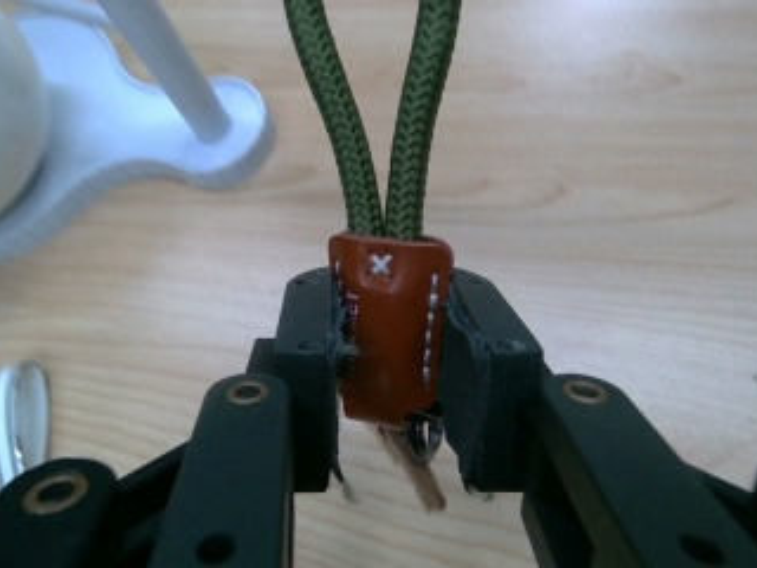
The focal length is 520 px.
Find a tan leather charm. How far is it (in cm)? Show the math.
Location: (391, 273)
Edges: (385, 424), (391, 240)
Span in pixels = √((391 − 385)² + (424 − 240)²) = 184 px
Actual span ≈ 3.3 cm
Depth = focal length × actual span / span in pixels = 520 × 3.3 / 184 = 9.3 cm
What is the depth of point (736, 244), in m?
0.203
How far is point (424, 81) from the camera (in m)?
0.085
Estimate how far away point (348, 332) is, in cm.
9.2
